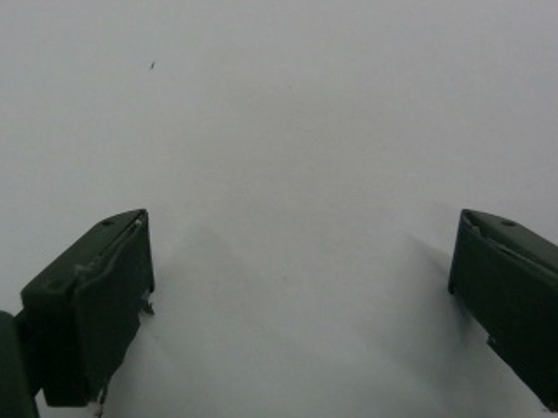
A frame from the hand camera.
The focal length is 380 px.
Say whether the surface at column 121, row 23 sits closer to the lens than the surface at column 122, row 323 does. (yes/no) no
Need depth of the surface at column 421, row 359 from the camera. 94 mm
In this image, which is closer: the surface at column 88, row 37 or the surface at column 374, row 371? the surface at column 374, row 371
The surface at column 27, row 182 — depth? 116 mm
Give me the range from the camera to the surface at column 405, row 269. 105 mm
